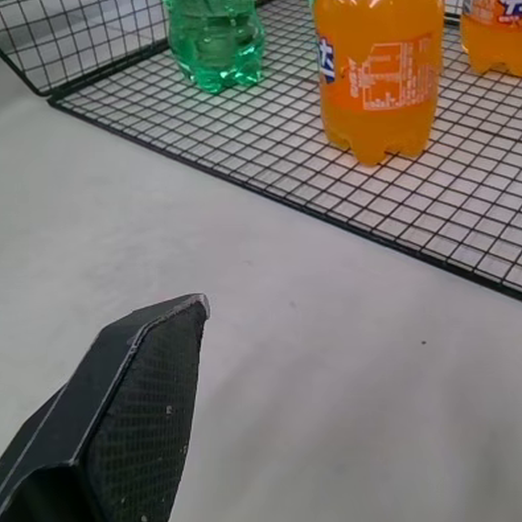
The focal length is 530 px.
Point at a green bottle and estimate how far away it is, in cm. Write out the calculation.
Location: (216, 37)
Edge pixels: (168, 36), (257, 19)
Span in pixels = √((257 - 168)² + (36 - 19)²) = 91 px
Real span ≈ 5.8 cm
Distance = focal length × real span / span in pixels = 530 × 5.8 / 91 = 33.8 cm
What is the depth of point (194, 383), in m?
0.093
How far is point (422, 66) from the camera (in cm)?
24.7
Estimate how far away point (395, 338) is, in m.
0.191
